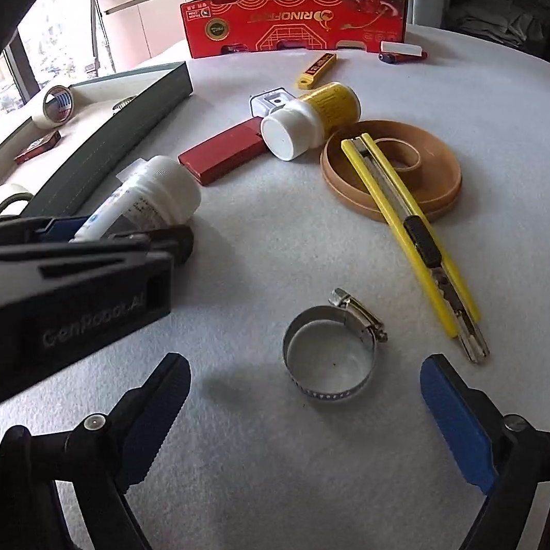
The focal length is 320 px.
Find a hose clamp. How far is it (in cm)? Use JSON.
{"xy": [330, 359], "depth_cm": 12.0}
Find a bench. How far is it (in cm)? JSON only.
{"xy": [533, 225], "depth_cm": 15.7}
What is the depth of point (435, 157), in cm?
17.6
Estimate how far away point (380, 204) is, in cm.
14.2
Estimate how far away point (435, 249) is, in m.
0.128
